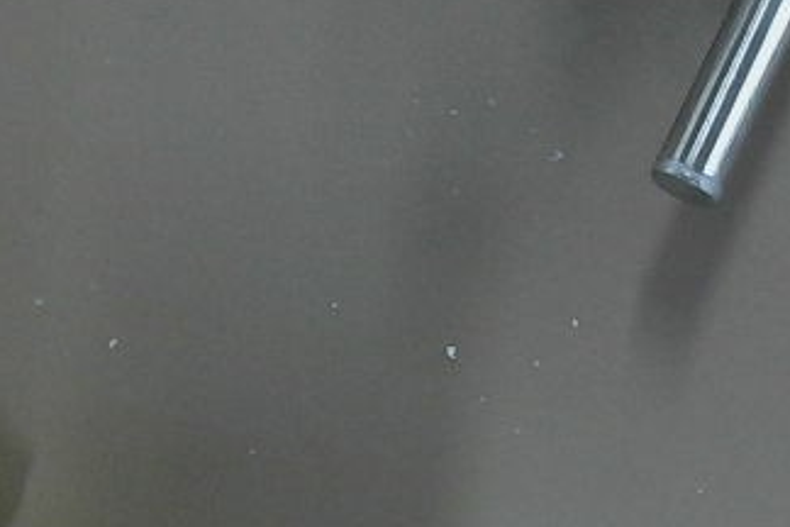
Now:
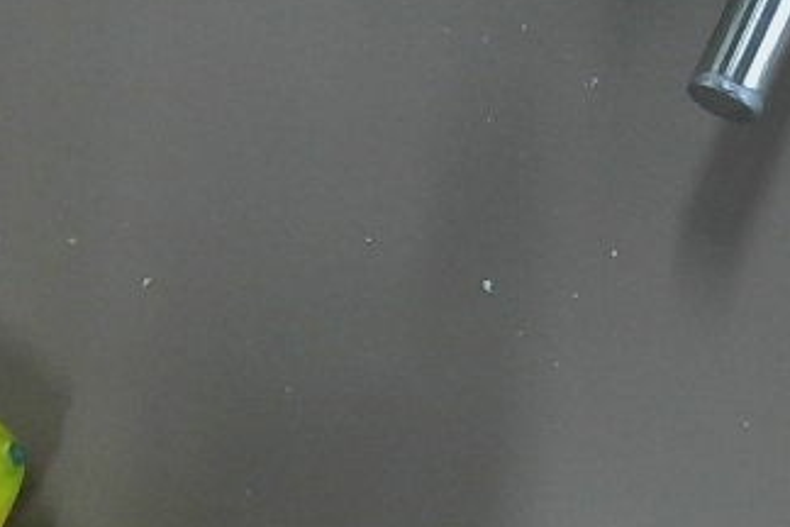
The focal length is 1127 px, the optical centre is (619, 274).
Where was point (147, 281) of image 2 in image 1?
[113, 343]
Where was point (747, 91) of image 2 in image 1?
[706, 179]
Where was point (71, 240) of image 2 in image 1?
[37, 301]
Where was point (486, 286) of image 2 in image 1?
[450, 352]
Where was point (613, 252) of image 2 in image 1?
[573, 321]
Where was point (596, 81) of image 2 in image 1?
[559, 155]
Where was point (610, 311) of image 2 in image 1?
[570, 378]
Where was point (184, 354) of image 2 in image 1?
[148, 416]
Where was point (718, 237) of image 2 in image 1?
[675, 308]
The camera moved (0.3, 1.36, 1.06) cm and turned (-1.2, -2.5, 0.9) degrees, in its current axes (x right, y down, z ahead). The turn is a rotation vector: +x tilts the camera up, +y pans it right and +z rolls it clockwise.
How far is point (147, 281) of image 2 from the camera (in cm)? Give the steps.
In image 1: (113, 343)
Lens distortion: small
With the camera's turn undone = (113, 343) rotated by (1.2, 2.5, -0.9) degrees = (172, 326)
Parallax in y = 326 - 281 = 45 px
Pixels from centre = 326 - 274 = 52 px
Depth = (focal length * move down - pixels from centre * move ahead) / parallax = (1127 * 1.36 - 52 * 1.06) / 45 = (1532.72 - 55.12) / 45 = 1477.6 / 45 = 32.8 cm
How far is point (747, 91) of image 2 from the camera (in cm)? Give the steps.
In image 1: (706, 179)
Lens distortion: small
With the camera's turn undone = (706, 179) rotated by (1.2, 2.5, -0.9) degrees = (754, 153)
Parallax in y = 153 - 91 = 62 px
Pixels from centre = 153 - 274 = -121 px
Depth = (focal length * move down - pixels from centre * move ahead) / parallax = (1127 * 1.36 - (-121) * 1.06) / 62 = (1532.72 - (-128.26)) / 62 = 1660.98 / 62 = 26.8 cm
